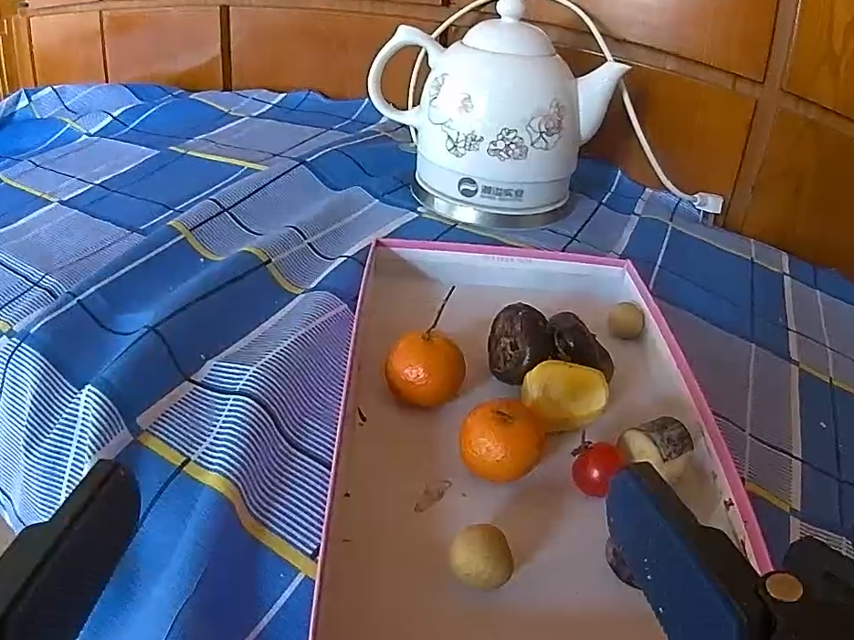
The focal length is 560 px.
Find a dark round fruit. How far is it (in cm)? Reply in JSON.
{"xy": [521, 340], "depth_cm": 28.9}
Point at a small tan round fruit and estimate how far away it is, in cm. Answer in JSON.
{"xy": [479, 558], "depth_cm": 19.5}
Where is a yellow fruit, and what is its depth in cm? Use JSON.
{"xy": [566, 397], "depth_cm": 26.6}
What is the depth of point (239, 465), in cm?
24.2
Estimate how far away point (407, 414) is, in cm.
28.8
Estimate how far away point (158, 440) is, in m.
0.268
